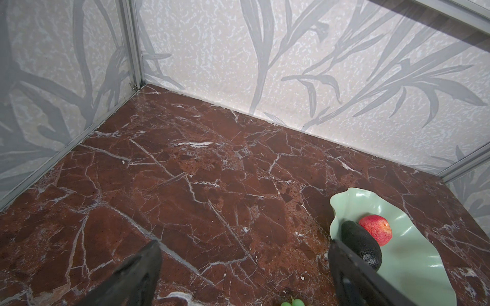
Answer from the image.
1. Along the gripper's pointing direction, how far is the fingertip plane from the avocado? I need it in mm.
154 mm
2. To grab the avocado, do I steer left or right?
right
